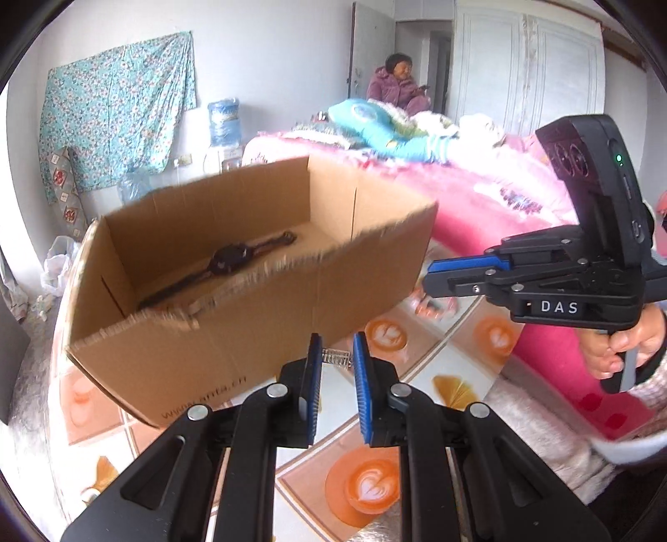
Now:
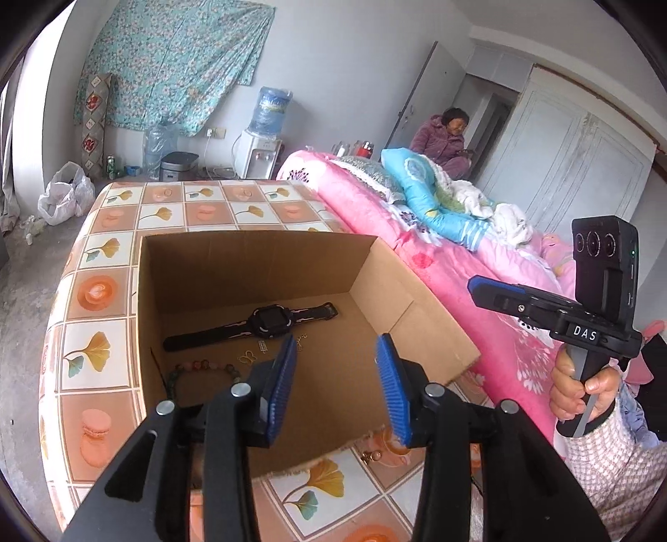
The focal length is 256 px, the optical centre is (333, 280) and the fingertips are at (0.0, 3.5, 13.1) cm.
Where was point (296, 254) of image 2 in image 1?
[236, 193]
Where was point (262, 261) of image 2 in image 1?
[205, 206]
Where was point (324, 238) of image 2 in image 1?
[257, 171]
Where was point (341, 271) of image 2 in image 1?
[290, 201]
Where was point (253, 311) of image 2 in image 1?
[212, 255]
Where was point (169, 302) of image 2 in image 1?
[138, 268]
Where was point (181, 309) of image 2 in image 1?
[151, 274]
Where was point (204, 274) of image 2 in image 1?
[160, 233]
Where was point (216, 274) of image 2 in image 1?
[169, 231]
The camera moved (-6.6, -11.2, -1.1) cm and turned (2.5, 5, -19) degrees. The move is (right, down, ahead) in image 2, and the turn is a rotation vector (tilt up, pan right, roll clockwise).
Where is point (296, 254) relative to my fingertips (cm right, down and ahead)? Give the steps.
In image 1: (236, 193)
Lens distortion: too large to triangulate
Estimated depth ≈ 30.9 cm
Right of the camera = (x - centre x) * depth / focal length = (296 - 333) * 30.9 / 256 = -4.5 cm
Down from the camera = (y - centre y) * depth / focal length = (254 - 280) * 30.9 / 256 = -3.1 cm
From the fingertips = (right, down, depth) - fingertips = (-4.5, -3.1, 30.9) - (0.0, 3.5, 13.1) = (-4.5, -6.6, 17.8) cm
Would the fingertips close on that exact spot? no
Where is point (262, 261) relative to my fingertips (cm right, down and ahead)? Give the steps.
In image 1: (205, 206)
Lens distortion: too large to triangulate
Estimated depth ≈ 29.0 cm
Right of the camera ≈ -8.3 cm
Down from the camera ≈ -2.3 cm
From the fingertips = (right, down, depth) - fingertips = (-8.3, -2.3, 29.0) - (0.0, 3.5, 13.1) = (-8.3, -5.8, 15.9) cm
Would the fingertips close on that exact spot? no
